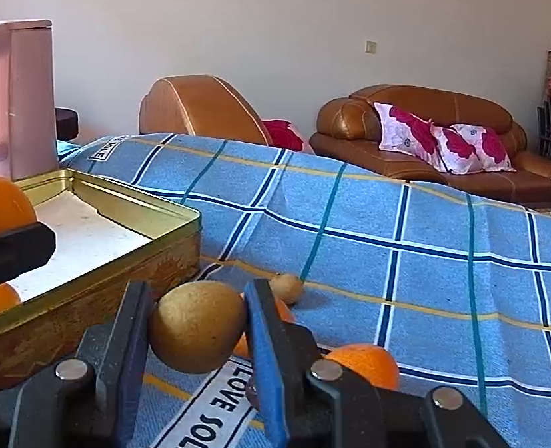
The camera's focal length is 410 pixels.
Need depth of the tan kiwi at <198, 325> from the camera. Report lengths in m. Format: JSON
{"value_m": 0.103}

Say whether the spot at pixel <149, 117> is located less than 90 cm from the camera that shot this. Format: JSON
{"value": false}

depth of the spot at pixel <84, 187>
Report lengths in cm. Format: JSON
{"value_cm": 40.5}

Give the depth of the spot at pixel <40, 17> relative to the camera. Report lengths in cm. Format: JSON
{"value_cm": 195.3}

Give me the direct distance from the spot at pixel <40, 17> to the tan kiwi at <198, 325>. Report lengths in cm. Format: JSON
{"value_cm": 263.6}

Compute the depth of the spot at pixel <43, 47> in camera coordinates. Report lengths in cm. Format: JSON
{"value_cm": 42.8}

